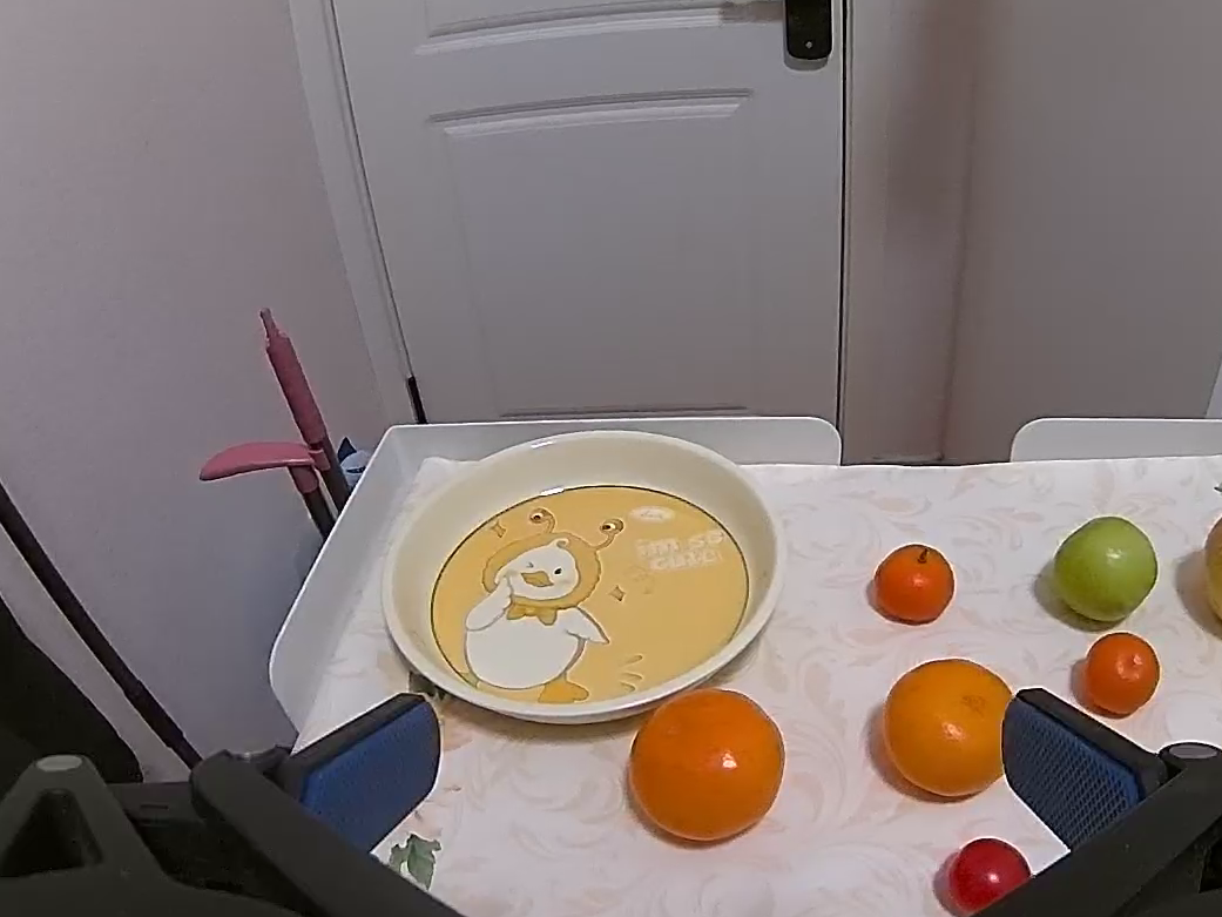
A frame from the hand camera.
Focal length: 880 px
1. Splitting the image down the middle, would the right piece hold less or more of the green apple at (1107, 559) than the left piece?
more
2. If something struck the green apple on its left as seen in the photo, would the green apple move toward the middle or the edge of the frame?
the edge
